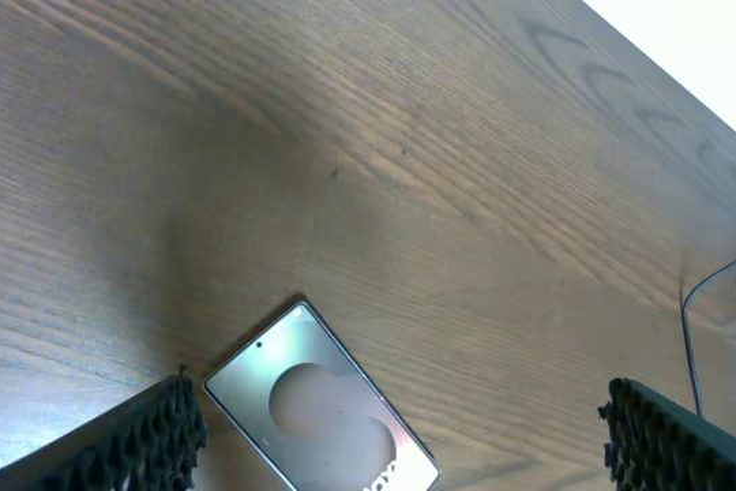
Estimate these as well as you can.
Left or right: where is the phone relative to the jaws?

Left.

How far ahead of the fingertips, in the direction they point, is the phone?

5.7 inches.

